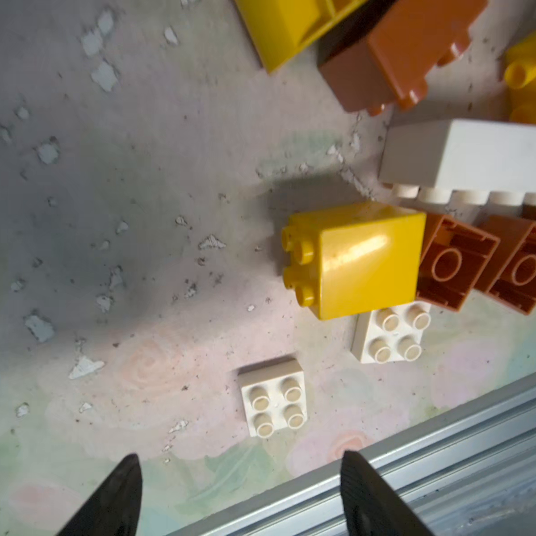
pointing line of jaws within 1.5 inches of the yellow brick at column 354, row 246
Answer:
no
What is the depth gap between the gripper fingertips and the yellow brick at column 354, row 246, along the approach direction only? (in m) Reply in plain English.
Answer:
The fingertips would draw level with the yellow brick at column 354, row 246 after a forward move of 0.037 metres.
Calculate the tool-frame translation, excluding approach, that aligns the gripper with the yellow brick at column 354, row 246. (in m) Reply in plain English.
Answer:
Aligning the claw with the yellow brick at column 354, row 246 in the tool frame takes 0.040 metres right and 0.054 metres up.
